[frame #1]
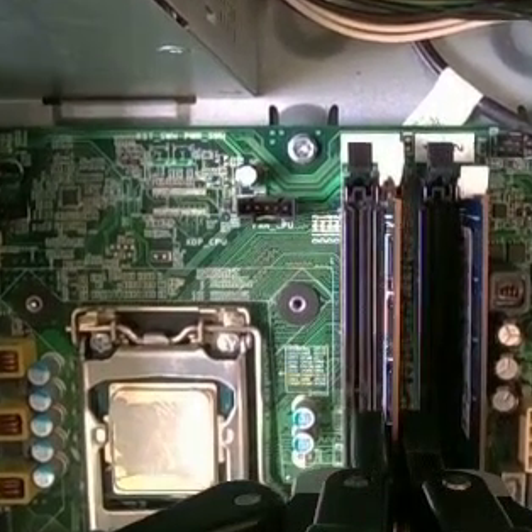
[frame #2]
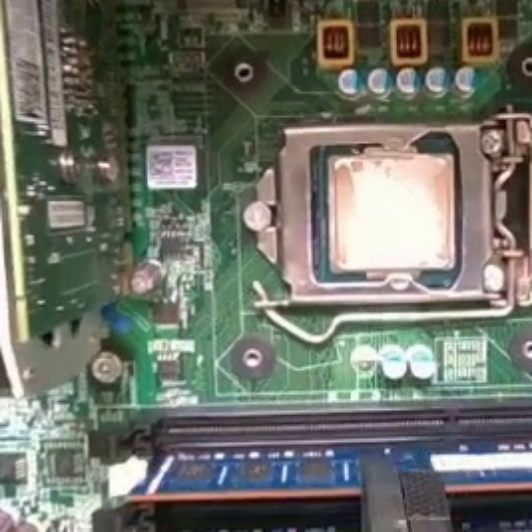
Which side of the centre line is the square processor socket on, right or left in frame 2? right
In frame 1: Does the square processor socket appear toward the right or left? left
